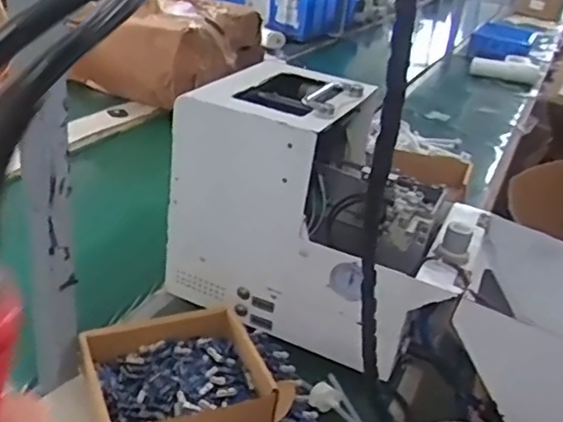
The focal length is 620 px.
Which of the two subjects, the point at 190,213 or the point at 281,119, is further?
the point at 190,213

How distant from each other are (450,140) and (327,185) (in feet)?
2.96

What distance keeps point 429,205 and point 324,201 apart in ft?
0.41

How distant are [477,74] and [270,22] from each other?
78.7cm

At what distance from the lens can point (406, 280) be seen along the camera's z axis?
2.094 feet

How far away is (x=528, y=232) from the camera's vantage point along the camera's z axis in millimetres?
785

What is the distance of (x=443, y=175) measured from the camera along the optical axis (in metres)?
1.27

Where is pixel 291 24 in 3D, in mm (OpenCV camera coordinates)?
(36, -719, 2381)

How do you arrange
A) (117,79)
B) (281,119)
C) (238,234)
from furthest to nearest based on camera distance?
1. (117,79)
2. (238,234)
3. (281,119)

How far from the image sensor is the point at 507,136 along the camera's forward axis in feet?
5.59

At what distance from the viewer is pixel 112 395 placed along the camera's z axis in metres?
0.60

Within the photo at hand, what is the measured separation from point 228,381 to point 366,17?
2.44 meters

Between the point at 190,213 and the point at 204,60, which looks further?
the point at 204,60

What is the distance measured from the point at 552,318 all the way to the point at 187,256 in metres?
0.49

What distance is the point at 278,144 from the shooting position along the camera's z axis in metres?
0.64

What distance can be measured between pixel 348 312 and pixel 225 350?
141mm

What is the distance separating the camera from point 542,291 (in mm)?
822

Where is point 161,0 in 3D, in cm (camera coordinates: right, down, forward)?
(-30.2, -53.2, 154.6)

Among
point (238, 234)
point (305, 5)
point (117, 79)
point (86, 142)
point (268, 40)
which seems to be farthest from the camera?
point (305, 5)

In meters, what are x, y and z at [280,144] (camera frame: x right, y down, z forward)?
(-0.001, -0.069, 0.636)

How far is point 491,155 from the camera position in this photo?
153.9 cm

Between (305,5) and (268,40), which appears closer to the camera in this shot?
(268,40)

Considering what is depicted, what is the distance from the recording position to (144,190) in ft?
4.37
